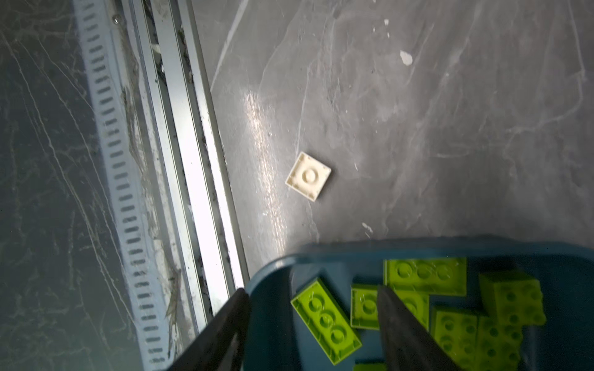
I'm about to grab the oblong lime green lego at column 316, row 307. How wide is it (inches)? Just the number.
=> 1.4
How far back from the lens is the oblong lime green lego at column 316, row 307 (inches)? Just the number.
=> 7.5
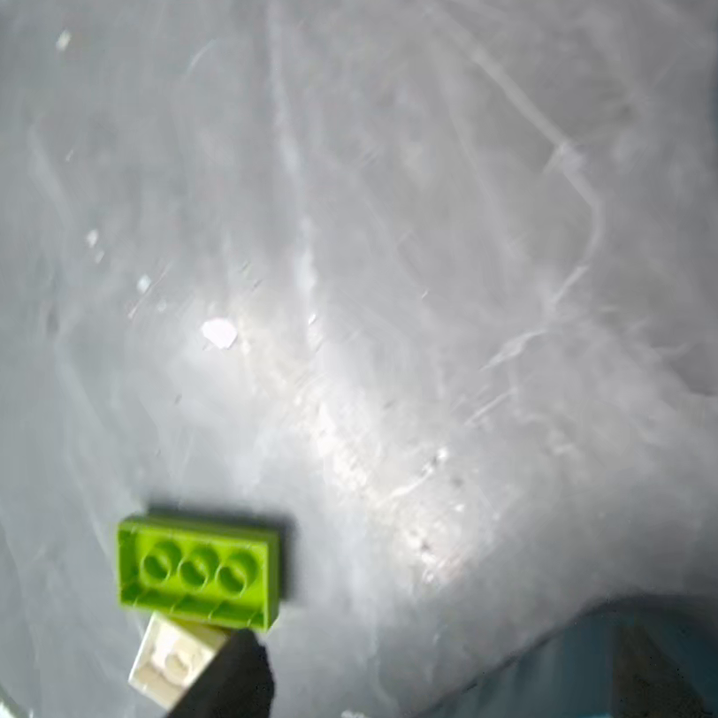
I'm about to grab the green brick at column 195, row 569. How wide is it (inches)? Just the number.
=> 1.4
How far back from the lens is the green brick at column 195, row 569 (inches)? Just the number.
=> 9.0
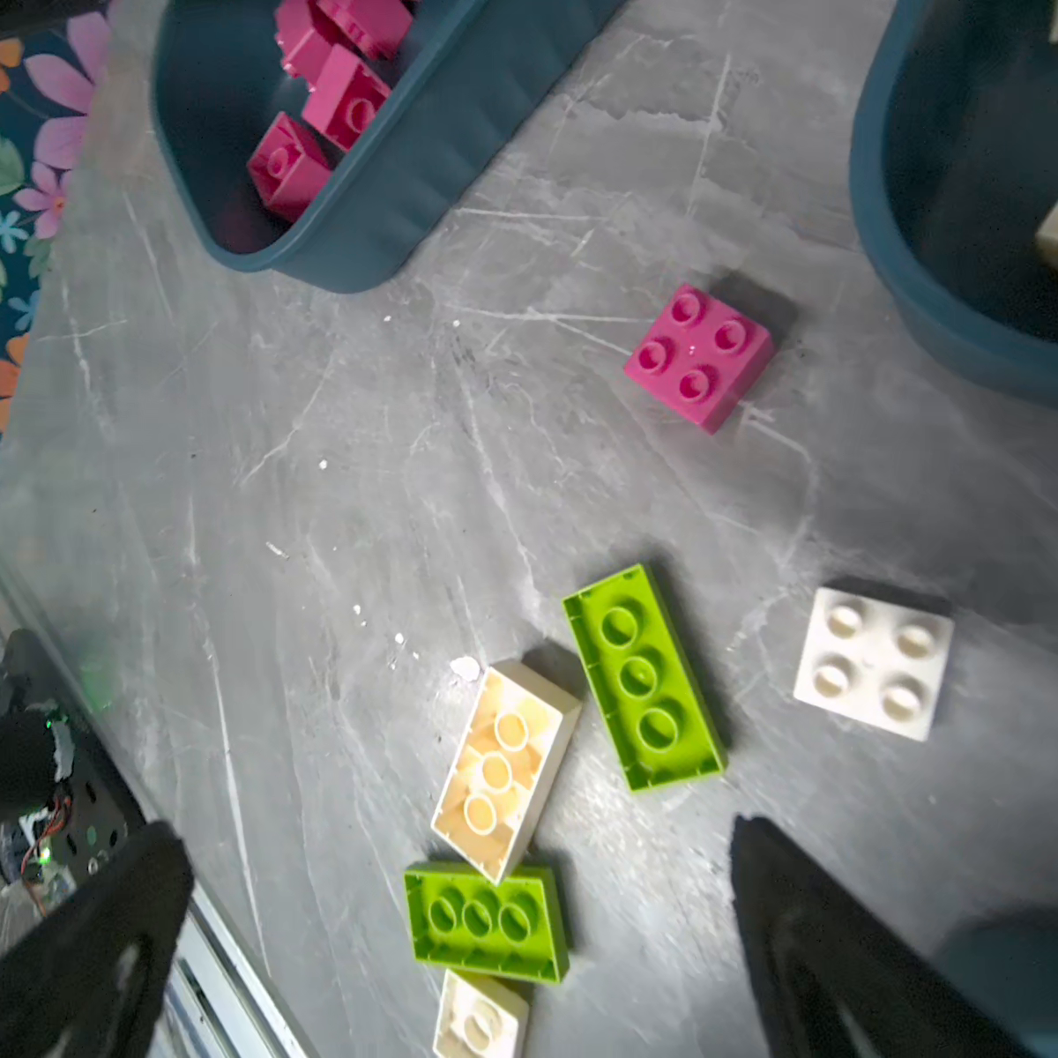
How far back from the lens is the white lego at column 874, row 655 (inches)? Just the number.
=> 6.4
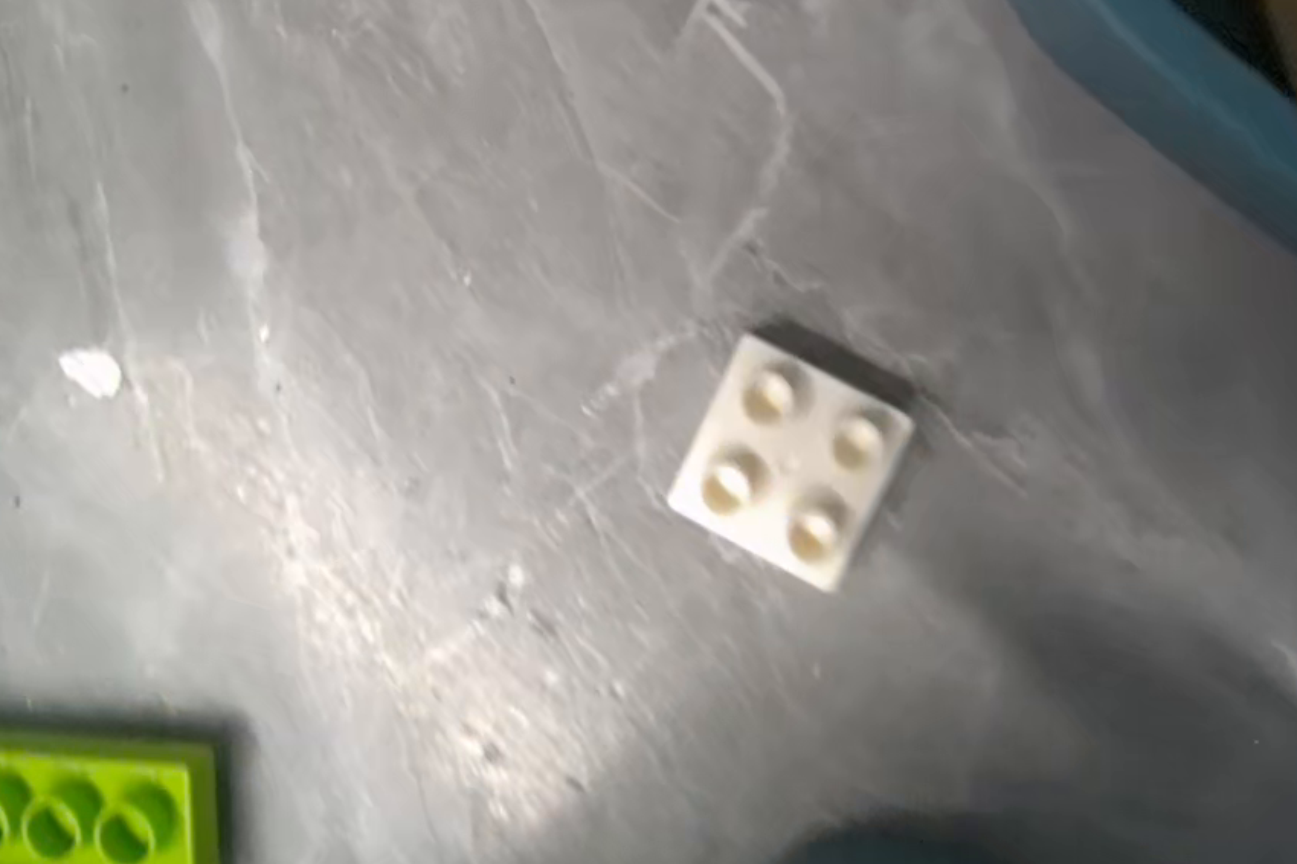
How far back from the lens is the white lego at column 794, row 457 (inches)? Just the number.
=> 6.8
